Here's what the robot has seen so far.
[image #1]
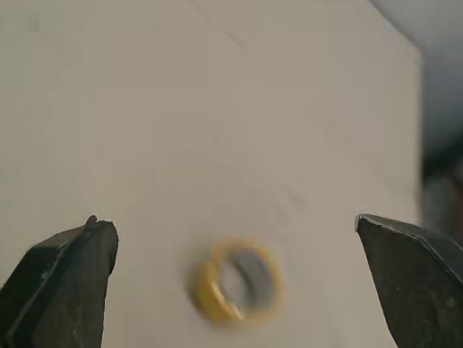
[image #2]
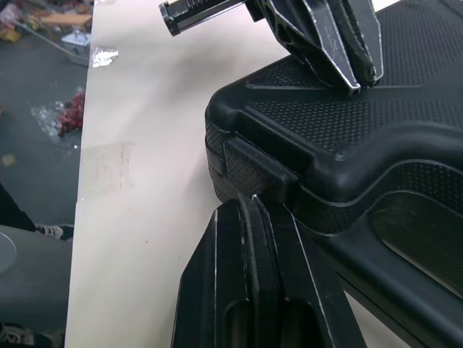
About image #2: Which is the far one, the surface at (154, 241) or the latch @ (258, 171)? The surface at (154, 241) is the farther one.
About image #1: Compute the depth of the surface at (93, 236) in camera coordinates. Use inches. I'd estimate 3.1 inches.
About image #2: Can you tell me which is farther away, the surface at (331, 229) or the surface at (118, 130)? The surface at (118, 130) is the more distant one.
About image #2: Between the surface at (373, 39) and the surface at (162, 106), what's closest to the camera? That's the surface at (373, 39).
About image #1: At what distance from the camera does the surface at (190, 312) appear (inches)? The depth is 6.2 inches.
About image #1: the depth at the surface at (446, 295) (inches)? 2.5 inches, roughly.
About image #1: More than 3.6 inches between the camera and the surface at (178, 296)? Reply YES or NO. YES.
